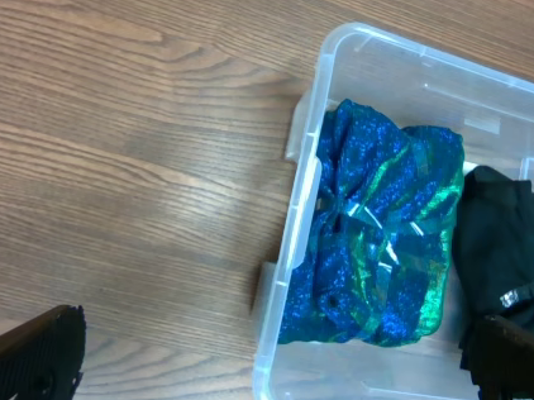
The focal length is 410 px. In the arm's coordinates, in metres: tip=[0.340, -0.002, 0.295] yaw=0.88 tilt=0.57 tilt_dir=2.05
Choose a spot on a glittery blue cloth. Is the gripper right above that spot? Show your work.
Glittery blue cloth: at (368, 279)
Spot straight below the gripper: (201, 240)
Gap right in the image ≈ 0.134 m
Gap up in the image ≈ -0.027 m
Image right, in the arm's axes = (cos(yaw), sin(yaw)) = (cos(0.88), sin(0.88)) = (0.637, 0.771)
Image up, in the arm's axes = (-sin(yaw), cos(yaw)) = (-0.771, 0.637)
Move = gap right × image right + gap up × image up = 0.134 × (0.637, 0.771) + (-0.027) × (-0.771, 0.637) = (0.106, 0.086) m
New position = tip + move = (0.340, -0.002) + (0.106, 0.086) = (0.446, 0.084) m
Length of the move = √(0.106² + 0.086²) = 0.136 m
Lined up (within 0.02 m)? 0.136 ≥ 0.02, so no
